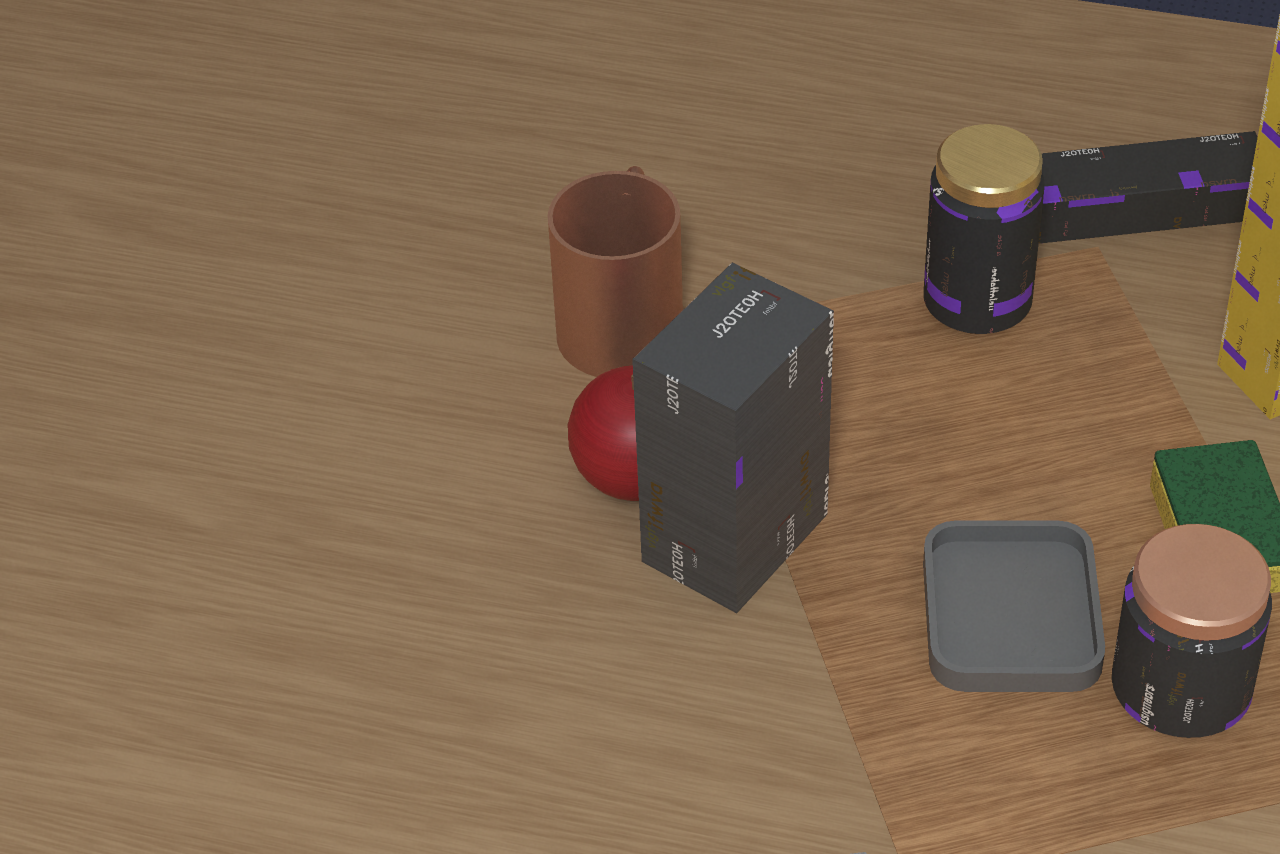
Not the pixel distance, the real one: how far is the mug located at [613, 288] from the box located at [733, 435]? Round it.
The direct distance between the mug located at [613, 288] and the box located at [733, 435] works out to 0.2 metres.
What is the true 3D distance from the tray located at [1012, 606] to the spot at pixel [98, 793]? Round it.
The distance of the tray located at [1012, 606] from the spot at pixel [98, 793] is about 0.5 metres.
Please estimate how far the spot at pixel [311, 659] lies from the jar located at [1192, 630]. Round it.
Taking depth into account, the spot at pixel [311, 659] and the jar located at [1192, 630] are 0.5 metres apart.
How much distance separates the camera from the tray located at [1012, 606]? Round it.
From where the picture was taken, the tray located at [1012, 606] is about 1.5 metres away.
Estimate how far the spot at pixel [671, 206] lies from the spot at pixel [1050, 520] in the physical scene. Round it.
Straight-line distance, the spot at pixel [1050, 520] to the spot at pixel [671, 206]: 0.3 metres.
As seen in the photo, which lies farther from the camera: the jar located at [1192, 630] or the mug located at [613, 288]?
Depth comparison of the jar located at [1192, 630] and the mug located at [613, 288]: the farther is the mug.
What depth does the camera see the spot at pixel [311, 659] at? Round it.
The distance from the camera to the spot at pixel [311, 659] is 1.5 metres.
